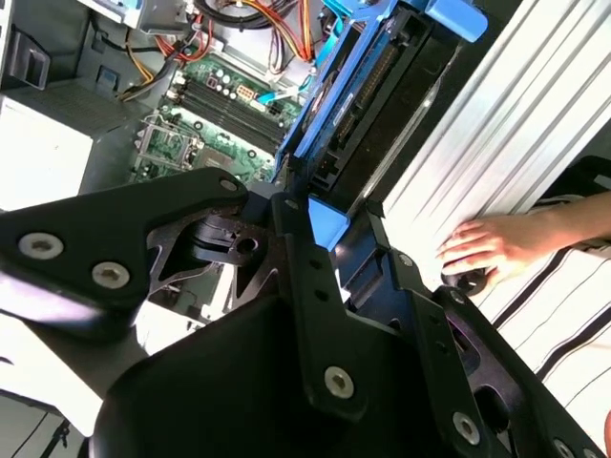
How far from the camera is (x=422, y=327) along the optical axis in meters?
0.090

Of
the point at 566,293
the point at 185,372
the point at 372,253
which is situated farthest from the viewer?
the point at 566,293

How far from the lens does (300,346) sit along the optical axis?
68mm

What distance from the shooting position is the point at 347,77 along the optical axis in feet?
0.467

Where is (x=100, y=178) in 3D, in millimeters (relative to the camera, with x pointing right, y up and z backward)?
(-224, 53, -413)

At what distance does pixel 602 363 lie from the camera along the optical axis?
48.1 centimetres

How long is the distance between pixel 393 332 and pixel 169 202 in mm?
63

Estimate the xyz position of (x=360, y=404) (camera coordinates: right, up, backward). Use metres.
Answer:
(0.009, -0.030, -0.063)

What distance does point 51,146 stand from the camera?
34.7 centimetres

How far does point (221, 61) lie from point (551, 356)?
1.992 ft

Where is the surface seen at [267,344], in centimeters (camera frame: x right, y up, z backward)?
(-0.7, -2.3, -7.3)

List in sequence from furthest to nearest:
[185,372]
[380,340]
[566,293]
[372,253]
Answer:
[566,293]
[372,253]
[380,340]
[185,372]

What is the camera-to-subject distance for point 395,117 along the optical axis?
0.437 feet

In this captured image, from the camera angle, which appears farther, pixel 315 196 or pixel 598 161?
pixel 598 161

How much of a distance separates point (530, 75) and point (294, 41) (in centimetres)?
30.3

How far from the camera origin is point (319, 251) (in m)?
0.099

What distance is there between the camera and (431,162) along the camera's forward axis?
518 mm

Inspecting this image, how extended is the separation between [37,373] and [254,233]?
0.211 ft

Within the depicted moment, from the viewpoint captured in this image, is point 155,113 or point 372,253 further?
point 155,113

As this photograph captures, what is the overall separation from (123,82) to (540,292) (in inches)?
26.06

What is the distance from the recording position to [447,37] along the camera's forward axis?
12.5 cm

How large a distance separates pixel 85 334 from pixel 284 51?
0.435 meters

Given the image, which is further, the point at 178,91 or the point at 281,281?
the point at 178,91
